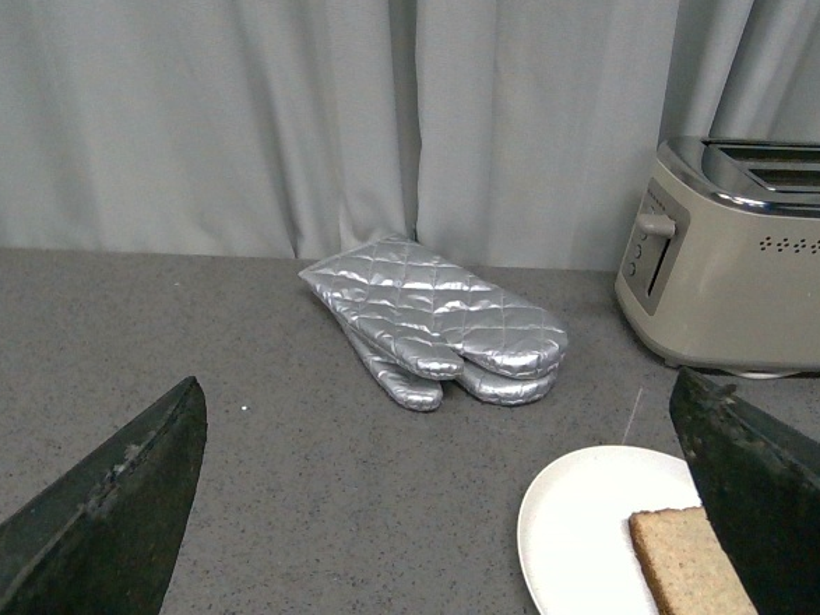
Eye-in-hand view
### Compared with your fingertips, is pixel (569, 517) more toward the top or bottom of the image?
Pixel (569, 517) is nearer the bottom of the image than the fingertips.

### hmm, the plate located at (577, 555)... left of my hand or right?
Hmm, right.

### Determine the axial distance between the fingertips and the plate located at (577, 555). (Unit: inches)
About 6.0 in, forward only.

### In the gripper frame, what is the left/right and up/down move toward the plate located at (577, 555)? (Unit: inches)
You'd move 4.8 in right and 10.8 in down.

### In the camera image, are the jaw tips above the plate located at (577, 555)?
Yes.

